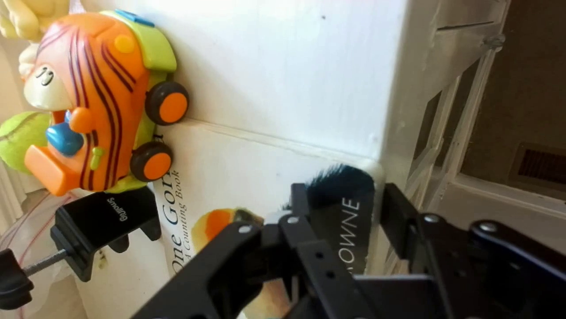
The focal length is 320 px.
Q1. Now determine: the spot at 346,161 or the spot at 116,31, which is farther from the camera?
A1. the spot at 116,31

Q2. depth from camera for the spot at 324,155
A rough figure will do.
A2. 16 centimeters

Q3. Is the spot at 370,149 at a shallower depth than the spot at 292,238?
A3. no

